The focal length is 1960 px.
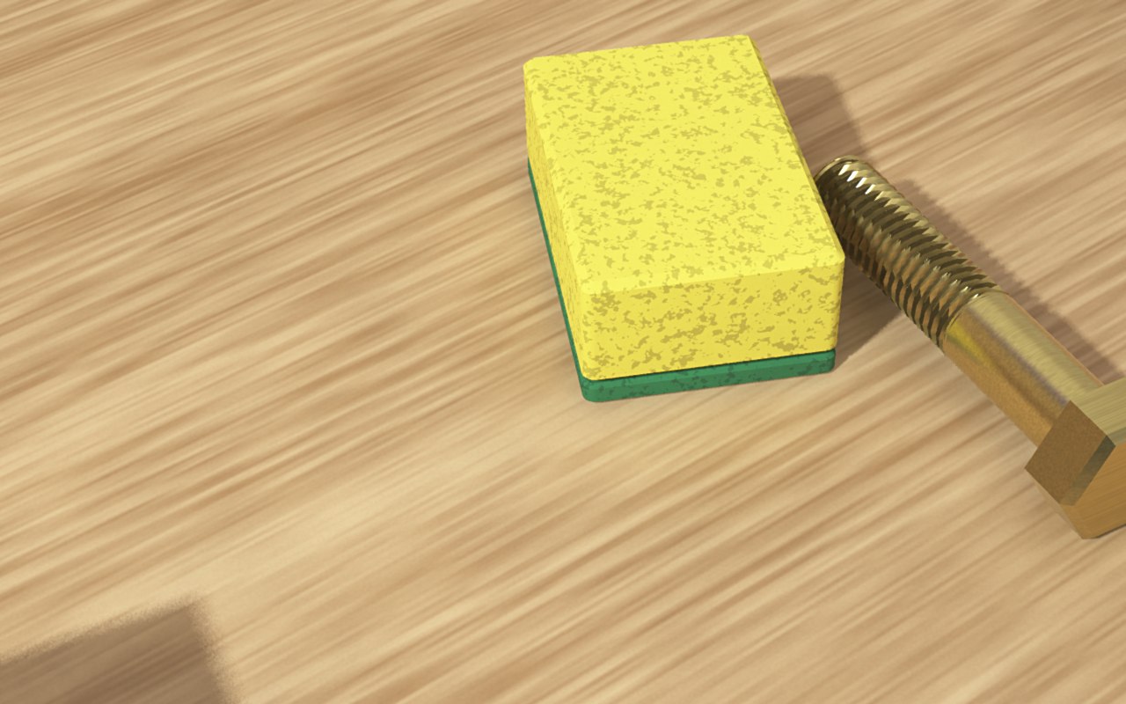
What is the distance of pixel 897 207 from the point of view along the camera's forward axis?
1.504ft

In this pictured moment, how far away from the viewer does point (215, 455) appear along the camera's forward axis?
43.9 cm

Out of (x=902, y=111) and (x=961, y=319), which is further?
(x=902, y=111)

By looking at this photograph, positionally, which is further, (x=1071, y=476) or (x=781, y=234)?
(x=781, y=234)

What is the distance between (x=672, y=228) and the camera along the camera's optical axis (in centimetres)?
43.8

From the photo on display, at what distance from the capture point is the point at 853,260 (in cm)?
46.6

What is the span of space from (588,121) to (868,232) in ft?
0.234

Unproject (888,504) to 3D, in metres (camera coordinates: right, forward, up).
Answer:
(0.070, 0.423, -0.033)

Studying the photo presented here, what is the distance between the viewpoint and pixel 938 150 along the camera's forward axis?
516mm

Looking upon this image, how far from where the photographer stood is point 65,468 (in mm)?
437

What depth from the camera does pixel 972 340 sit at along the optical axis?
430 millimetres

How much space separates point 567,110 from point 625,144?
2.0cm

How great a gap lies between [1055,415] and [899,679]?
0.220 ft

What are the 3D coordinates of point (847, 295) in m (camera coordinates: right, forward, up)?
(0.069, 0.474, 0.014)

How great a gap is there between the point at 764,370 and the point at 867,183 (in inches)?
2.15

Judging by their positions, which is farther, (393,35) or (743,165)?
(393,35)

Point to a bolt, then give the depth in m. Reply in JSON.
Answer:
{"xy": [990, 345], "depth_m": 0.427}

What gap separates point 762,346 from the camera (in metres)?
0.444
